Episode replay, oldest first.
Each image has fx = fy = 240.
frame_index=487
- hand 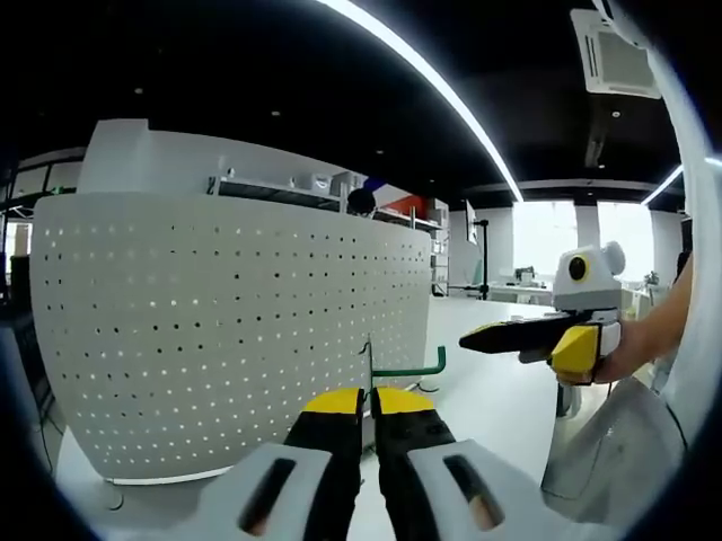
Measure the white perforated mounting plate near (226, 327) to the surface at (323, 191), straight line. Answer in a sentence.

The segment joining the white perforated mounting plate near (226, 327) and the surface at (323, 191) has a length of 2.60m.

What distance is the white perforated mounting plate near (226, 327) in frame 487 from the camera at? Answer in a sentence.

Measured from the camera, the white perforated mounting plate near (226, 327) in frame 487 is 0.24m away.

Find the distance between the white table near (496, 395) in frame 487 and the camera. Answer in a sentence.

The estimated depth of the white table near (496, 395) in frame 487 from the camera is 0.45m.

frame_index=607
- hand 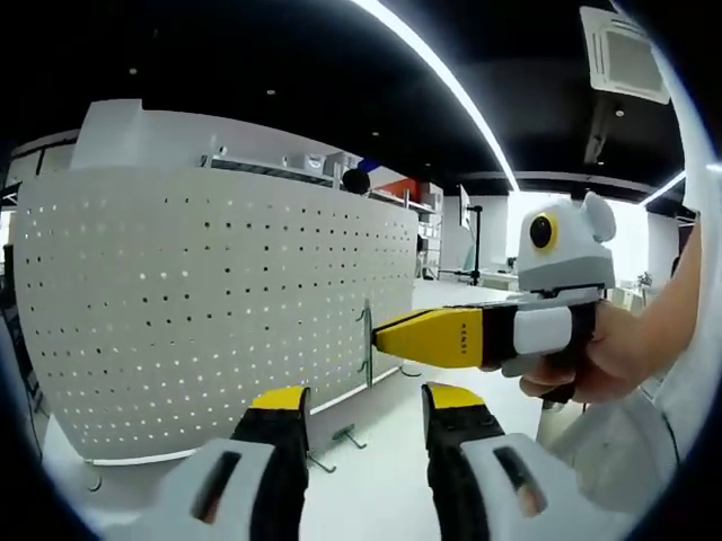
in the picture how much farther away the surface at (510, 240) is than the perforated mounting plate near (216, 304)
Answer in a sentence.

Compared with the perforated mounting plate near (216, 304), the surface at (510, 240) is farther from the lens by 4.29m.

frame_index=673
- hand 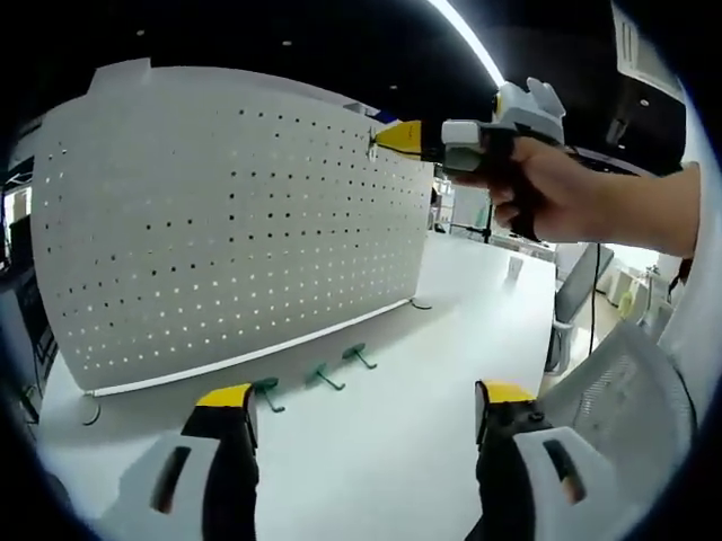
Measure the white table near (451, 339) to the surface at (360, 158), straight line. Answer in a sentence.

In the real scene, the white table near (451, 339) and the surface at (360, 158) are separated by 0.36m, point to point.

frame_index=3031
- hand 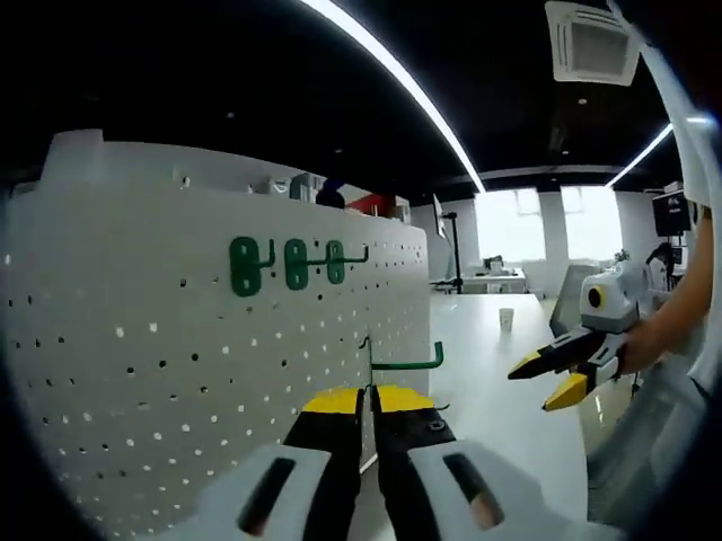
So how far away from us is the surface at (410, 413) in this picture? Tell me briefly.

The depth of the surface at (410, 413) is 0.08m.

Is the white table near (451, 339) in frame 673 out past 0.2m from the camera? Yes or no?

yes

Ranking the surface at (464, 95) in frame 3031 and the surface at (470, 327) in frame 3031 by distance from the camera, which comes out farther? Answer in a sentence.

Comparing the surface at (470, 327) in frame 3031 and the surface at (464, 95) in frame 3031, the more distant object is the surface at (464, 95) in frame 3031.

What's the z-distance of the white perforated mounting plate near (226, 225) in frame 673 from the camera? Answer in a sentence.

The estimated depth of the white perforated mounting plate near (226, 225) in frame 673 from the camera is 0.24m.

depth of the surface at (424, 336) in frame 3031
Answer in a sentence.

The distance between the lens and the surface at (424, 336) in frame 3031 is 0.45m.

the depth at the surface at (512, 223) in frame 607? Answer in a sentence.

From the lens, the surface at (512, 223) in frame 607 is about 4.52m away.

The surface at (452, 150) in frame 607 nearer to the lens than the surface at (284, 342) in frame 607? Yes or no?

no

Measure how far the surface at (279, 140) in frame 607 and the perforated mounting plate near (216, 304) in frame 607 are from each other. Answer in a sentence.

The actual distance between the surface at (279, 140) in frame 607 and the perforated mounting plate near (216, 304) in frame 607 is close to 3.06m.

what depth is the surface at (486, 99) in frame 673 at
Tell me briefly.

The surface at (486, 99) in frame 673 sits 2.60m from the camera.

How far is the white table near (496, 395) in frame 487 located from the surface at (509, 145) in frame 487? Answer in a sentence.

Measured point to point, the white table near (496, 395) in frame 487 and the surface at (509, 145) in frame 487 are 3.83m apart.

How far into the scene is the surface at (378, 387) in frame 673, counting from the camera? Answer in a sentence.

The camera sees the surface at (378, 387) in frame 673 at a depth of 0.30m.

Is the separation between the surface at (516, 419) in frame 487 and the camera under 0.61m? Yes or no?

yes

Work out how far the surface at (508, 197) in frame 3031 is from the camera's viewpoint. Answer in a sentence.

From the lens, the surface at (508, 197) in frame 3031 is about 4.87m away.

